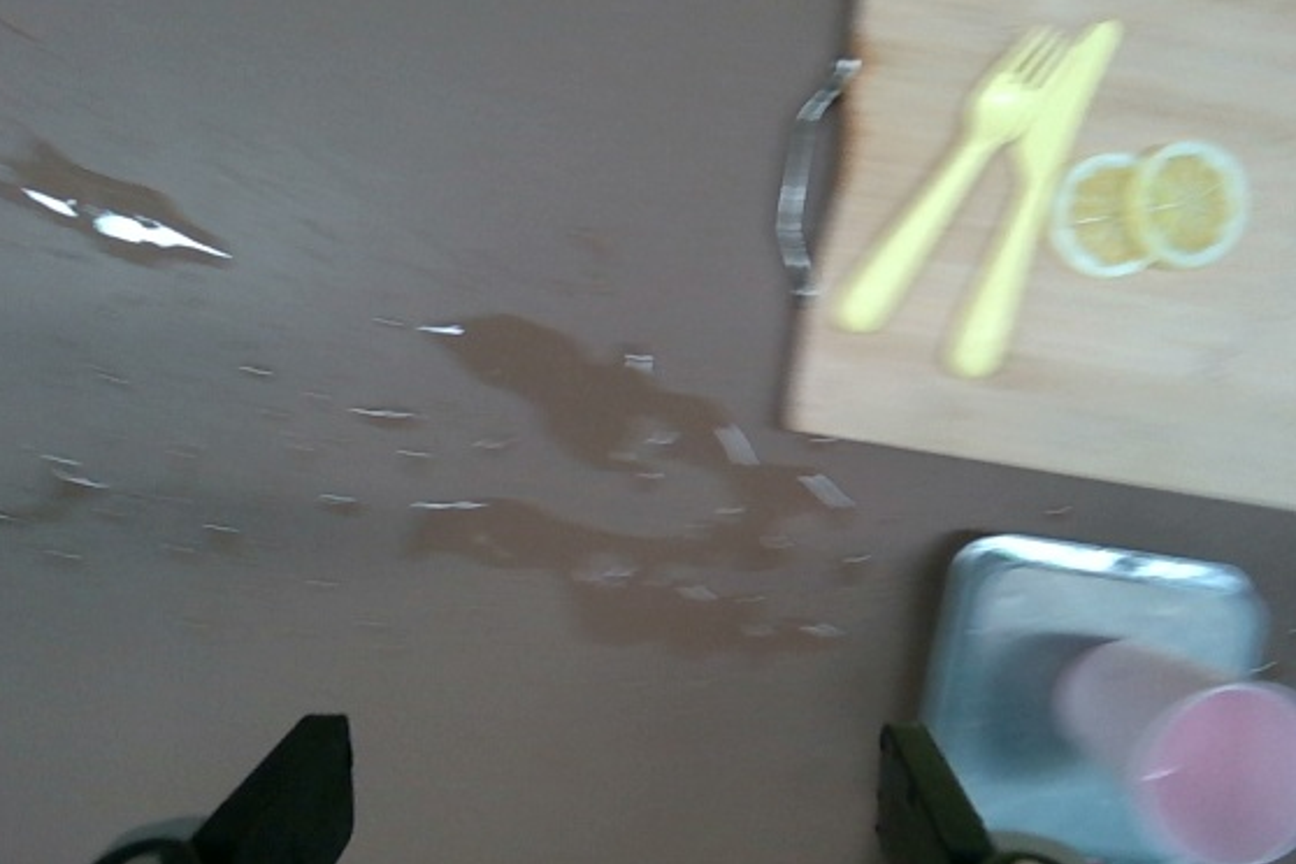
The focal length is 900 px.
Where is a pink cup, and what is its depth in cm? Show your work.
Pixel: (1227, 765)
Endpoints: (1163, 845), (1215, 674)
Size in pixels = sqrt((1215 - 1163)**2 + (845 - 674)**2) = 179 px
Actual size ~ 6.9 cm
Depth = focal length * actual size / size in pixels = 900 * 6.9 / 179 = 34.7 cm
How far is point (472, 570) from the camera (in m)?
0.444
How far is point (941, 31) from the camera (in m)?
0.409
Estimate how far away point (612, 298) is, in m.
0.431
